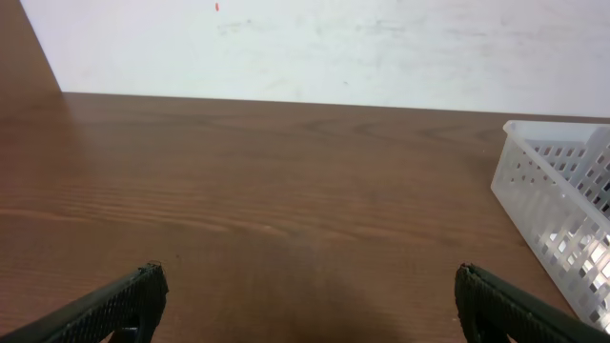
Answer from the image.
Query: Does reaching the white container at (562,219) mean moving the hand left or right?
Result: right
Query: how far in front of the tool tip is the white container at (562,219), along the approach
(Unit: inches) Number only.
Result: 6.0
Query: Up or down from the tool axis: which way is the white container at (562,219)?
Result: down
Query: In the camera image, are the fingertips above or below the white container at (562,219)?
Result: below
